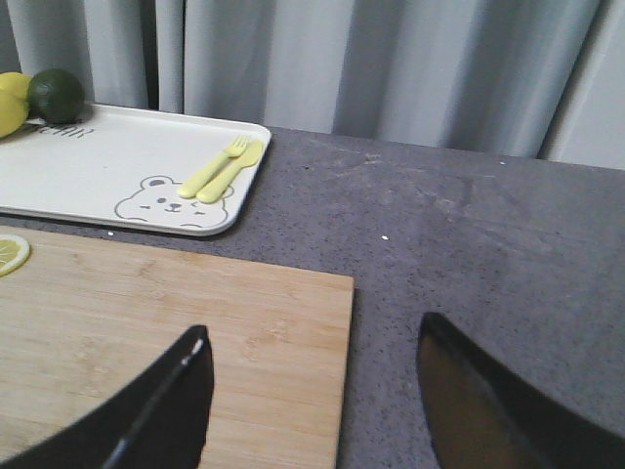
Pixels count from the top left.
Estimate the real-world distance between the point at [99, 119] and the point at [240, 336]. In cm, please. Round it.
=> 45cm
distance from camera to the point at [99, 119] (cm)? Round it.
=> 66cm
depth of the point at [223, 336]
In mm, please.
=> 348mm
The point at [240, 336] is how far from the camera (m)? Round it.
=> 0.35m
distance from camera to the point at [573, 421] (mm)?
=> 69mm
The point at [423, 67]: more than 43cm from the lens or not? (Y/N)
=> Y
